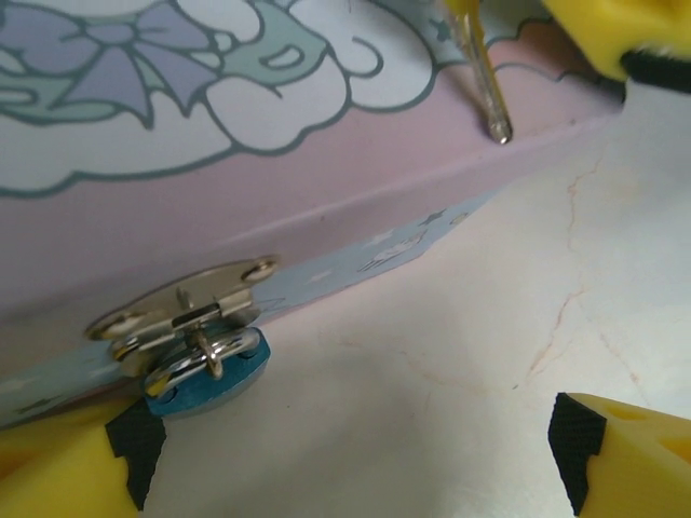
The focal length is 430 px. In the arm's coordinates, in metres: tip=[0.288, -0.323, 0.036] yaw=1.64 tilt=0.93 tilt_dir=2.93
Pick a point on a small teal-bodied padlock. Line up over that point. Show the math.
Small teal-bodied padlock: at (206, 376)
Going straight down, the gripper lands at: (326, 422)
Error right in the picture ≈ -0.033 m
Error up in the picture ≈ 0.006 m
Picture right, in the arm's axes = (cos(yaw), sin(yaw)) = (cos(1.64), sin(1.64)) = (-0.069, 0.998)
Picture up, in the arm's axes = (-sin(yaw), cos(yaw)) = (-0.998, -0.069)
Move = error right · picture right + error up · picture up = -0.033 · (-0.069, 0.998) + 0.006 · (-0.998, -0.069) = (-0.004, -0.033) m
Goal = tip + move = (0.288, -0.323) + (-0.004, -0.033) = (0.284, -0.356) m
Distance to move = √((-0.004)² + (-0.033)²) = 0.033 m
Already lined up (within 0.02 m)? 0.033 ≥ 0.02, so no
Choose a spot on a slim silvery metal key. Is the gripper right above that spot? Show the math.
Slim silvery metal key: at (483, 79)
Going straight down, the gripper lands at: (326, 422)
Error right in the picture ≈ 0.000 m
Error up in the picture ≈ 0.042 m
Picture right, in the arm's axes = (cos(yaw), sin(yaw)) = (cos(1.64), sin(1.64)) = (-0.069, 0.998)
Picture up, in the arm's axes = (-sin(yaw), cos(yaw)) = (-0.998, -0.069)
Move = error right · picture right + error up · picture up = 0.000 · (-0.069, 0.998) + 0.042 · (-0.998, -0.069) = (-0.042, -0.003) m
Goal = tip + move = (0.288, -0.323) + (-0.042, -0.003) = (0.246, -0.326) m
Distance to move = √((-0.042)² + (-0.003)²) = 0.042 m
Lined up (within 0.02 m)? 0.042 ≥ 0.02, so no
